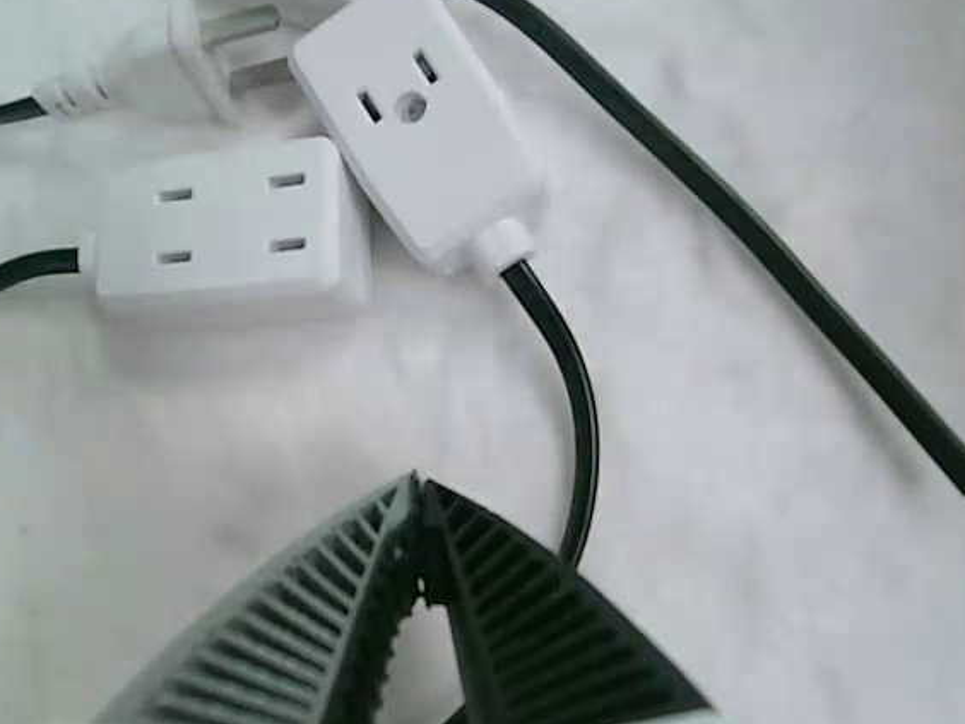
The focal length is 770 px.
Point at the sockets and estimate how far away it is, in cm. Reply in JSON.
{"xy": [236, 226], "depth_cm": 13.7}
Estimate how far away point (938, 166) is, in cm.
13.8
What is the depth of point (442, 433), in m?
0.15
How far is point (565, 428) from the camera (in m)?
0.14
